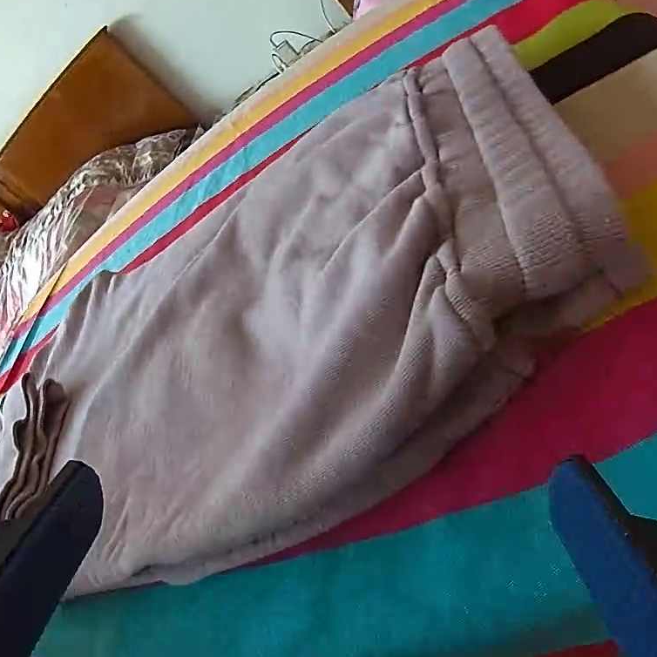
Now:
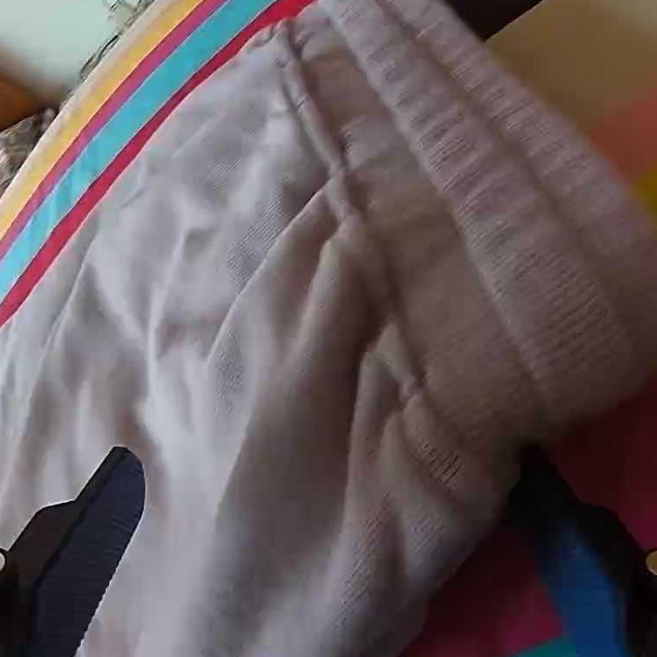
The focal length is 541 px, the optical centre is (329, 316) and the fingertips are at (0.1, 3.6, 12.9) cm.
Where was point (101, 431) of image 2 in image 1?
[208, 335]
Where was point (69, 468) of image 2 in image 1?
[173, 360]
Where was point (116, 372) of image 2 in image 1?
[234, 292]
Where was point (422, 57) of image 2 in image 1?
[499, 99]
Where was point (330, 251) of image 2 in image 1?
[419, 204]
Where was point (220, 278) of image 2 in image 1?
[340, 222]
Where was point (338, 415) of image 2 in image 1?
[399, 291]
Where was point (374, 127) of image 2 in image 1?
[459, 137]
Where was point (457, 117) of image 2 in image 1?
[512, 133]
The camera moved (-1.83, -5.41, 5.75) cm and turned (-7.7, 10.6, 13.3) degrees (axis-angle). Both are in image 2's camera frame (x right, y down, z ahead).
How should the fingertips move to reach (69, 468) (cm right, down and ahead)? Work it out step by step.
Match in image 1: (173, 360)
Lens distortion: too large to triangulate
Depth ≈ 20.4 cm
Right of the camera ≈ -11.1 cm
Down from the camera ≈ 6.5 cm
Offset = (right, down, depth) − fingertips = (-11.1, 6.5, 20.4) − (0.1, 3.6, 12.9) = (-11.2, 2.9, 7.5) cm
Between the fingers? no
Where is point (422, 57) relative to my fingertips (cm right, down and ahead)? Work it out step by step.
Match in image 1: (499, 99)
Lens distortion: too large to triangulate
Depth ≈ 13.9 cm
Right of the camera ≈ 2.6 cm
Down from the camera ≈ -7.3 cm
Offset = (right, down, depth) − fingertips = (2.6, -7.3, 13.9) − (0.1, 3.6, 12.9) = (2.5, -10.9, 1.0) cm
Between the fingers? no
